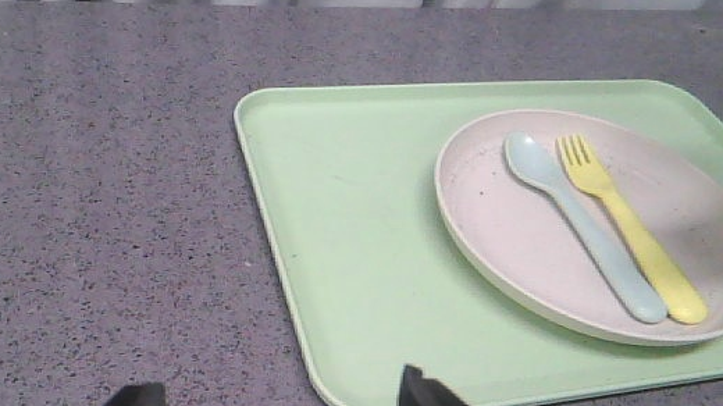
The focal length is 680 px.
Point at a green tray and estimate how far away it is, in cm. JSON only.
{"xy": [339, 157], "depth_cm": 45.8}
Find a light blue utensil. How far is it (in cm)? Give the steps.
Location: (534, 166)
Edge pixels: (508, 135), (662, 319)
Apparent span = sqrt((662 - 508)^2 + (319 - 135)^2) = 240 px
Actual span: about 15.9 cm
Depth = focal length * actual span / apparent span = 680 * 15.9 / 240 = 45.0 cm
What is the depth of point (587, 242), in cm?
41.6
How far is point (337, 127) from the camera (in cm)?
48.1
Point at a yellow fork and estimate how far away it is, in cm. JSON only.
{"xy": [590, 175], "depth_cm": 46.5}
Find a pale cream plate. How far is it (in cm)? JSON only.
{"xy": [506, 227], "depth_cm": 42.7}
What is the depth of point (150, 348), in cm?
34.1
